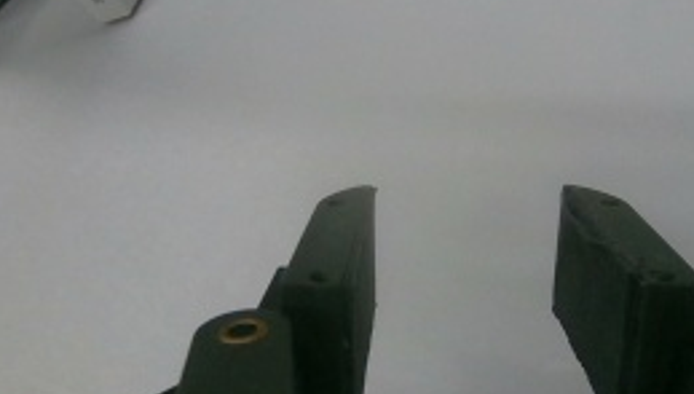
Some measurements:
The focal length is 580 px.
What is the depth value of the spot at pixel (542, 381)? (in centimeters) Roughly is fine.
About 14 centimeters.
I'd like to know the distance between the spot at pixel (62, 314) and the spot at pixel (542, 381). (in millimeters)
Close to 157 millimeters.
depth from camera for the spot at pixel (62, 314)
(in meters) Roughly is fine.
0.21 meters or so.
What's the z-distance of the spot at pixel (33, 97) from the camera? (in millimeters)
It's roughly 283 millimeters from the lens.
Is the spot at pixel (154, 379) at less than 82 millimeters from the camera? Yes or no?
No
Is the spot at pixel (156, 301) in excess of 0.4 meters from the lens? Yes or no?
No
